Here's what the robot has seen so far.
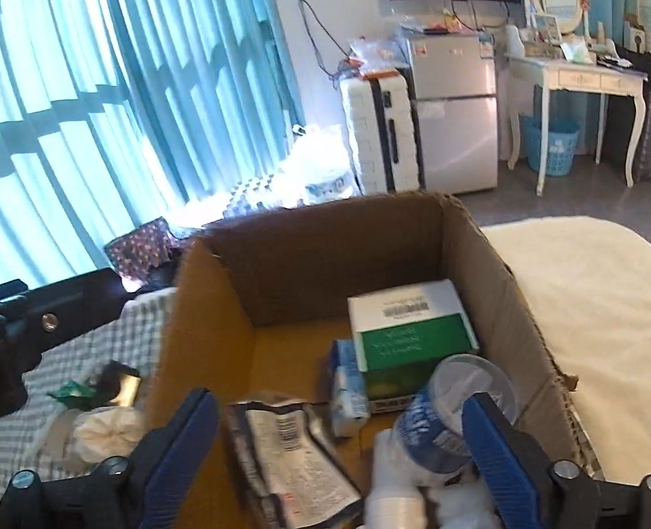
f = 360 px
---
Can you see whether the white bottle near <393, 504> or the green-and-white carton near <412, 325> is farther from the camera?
the green-and-white carton

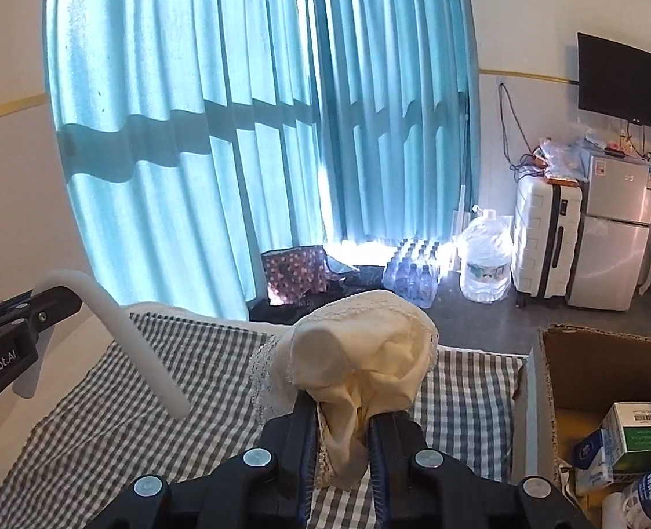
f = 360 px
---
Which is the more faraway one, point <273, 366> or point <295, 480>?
point <273, 366>

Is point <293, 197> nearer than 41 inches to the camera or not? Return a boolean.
false

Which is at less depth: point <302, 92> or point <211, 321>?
point <211, 321>

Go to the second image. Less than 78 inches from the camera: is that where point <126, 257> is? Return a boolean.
true

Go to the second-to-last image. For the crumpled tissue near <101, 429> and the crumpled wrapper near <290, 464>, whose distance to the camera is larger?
the crumpled tissue

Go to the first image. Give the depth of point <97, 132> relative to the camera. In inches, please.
55.7 inches

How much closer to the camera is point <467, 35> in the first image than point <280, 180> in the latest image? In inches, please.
23.0 inches

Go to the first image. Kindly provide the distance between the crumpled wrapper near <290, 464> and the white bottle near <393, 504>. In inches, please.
3.3 inches

